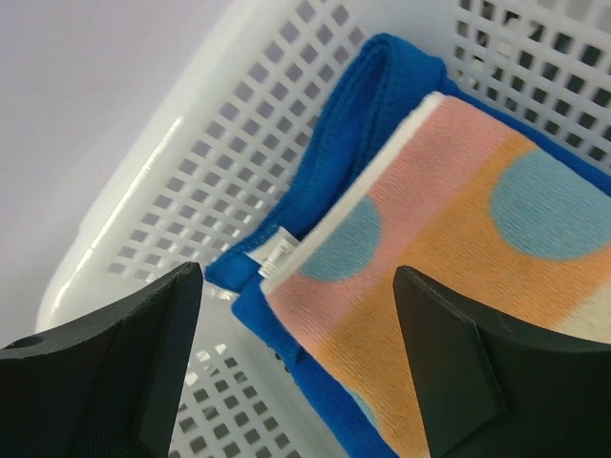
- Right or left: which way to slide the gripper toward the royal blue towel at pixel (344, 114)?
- right
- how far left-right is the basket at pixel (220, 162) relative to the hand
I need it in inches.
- left: 1.5 in
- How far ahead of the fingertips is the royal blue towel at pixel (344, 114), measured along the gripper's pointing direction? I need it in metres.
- 0.084 m
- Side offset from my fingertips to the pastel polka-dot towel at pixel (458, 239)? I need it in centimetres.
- right: 6.8 cm
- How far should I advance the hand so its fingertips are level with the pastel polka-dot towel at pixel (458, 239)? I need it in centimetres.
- 1.7 cm
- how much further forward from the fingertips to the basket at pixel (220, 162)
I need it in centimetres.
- 6.2 cm
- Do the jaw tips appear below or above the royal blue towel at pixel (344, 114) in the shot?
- below
